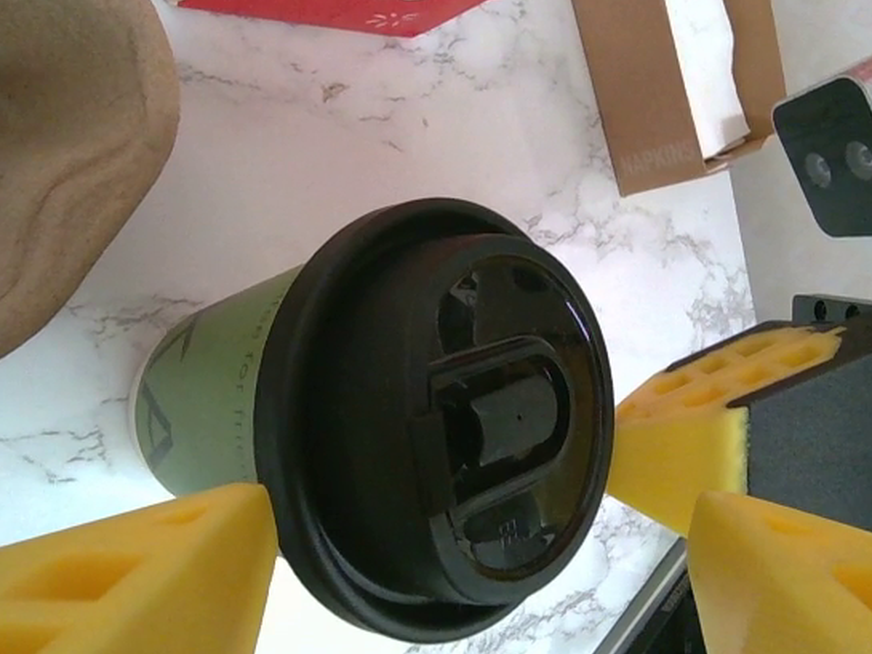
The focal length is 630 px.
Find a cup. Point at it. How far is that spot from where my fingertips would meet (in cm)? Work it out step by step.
Where the fingertips would meet: at (484, 520), depth ≈ 9.5 cm
Cup: at (432, 440), depth ≈ 9.8 cm
Ahead = object depth - fingertip depth = 9.8 - 9.5 = 0.3 cm
Right of the fingertips ≈ -0.8 cm
Down from the fingertips ≈ -1.2 cm
Straight-line distance = √(ahead² + right² + down²) = √(0.3² + (-0.8)² + (-1.2)²) = 1.5 cm
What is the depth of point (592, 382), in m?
0.14
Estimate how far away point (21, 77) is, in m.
0.14
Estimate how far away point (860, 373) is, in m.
0.13
